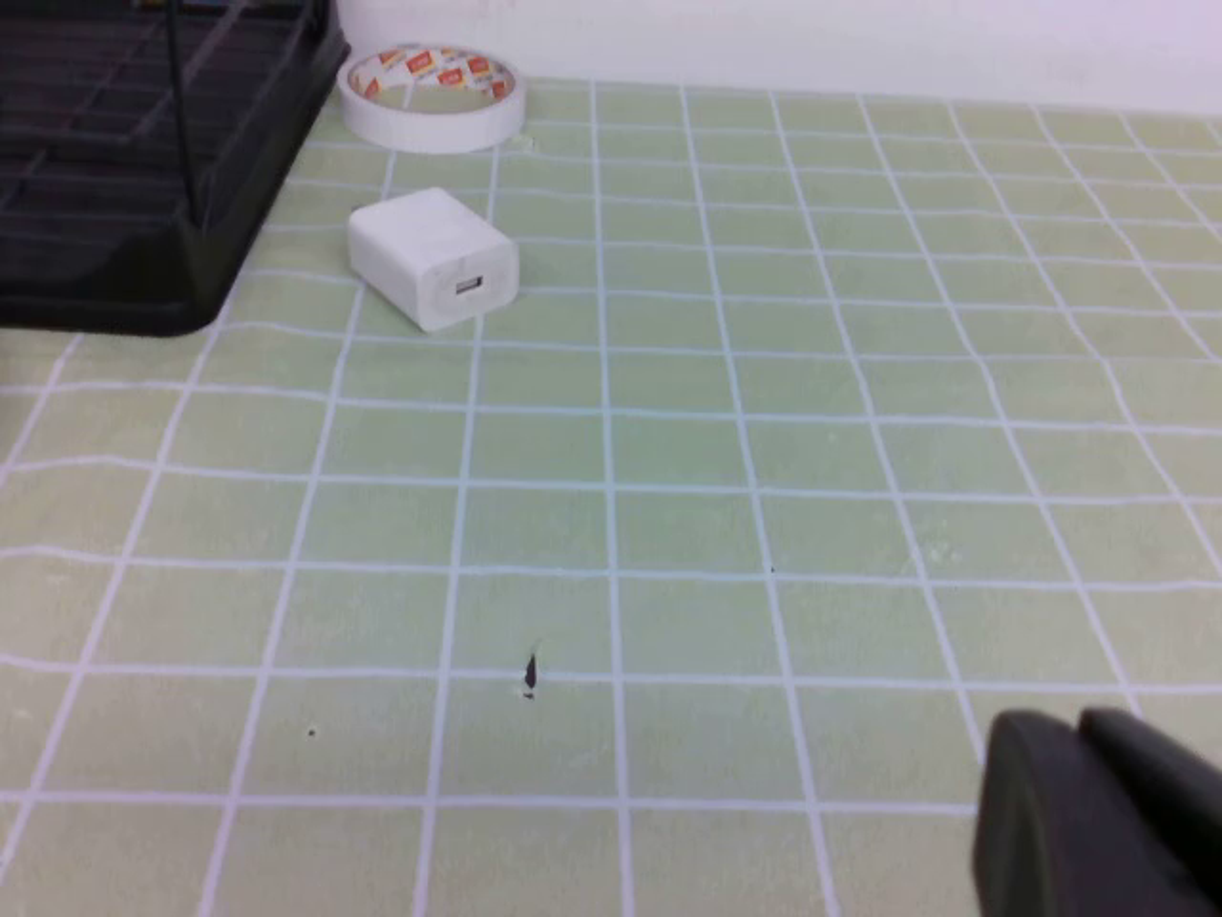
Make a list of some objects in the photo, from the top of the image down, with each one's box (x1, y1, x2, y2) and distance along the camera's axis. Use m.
black plastic tray: [0, 0, 348, 334]; 0.454 m
white tape roll: [338, 44, 527, 153]; 0.612 m
white power adapter: [348, 187, 519, 332]; 0.443 m

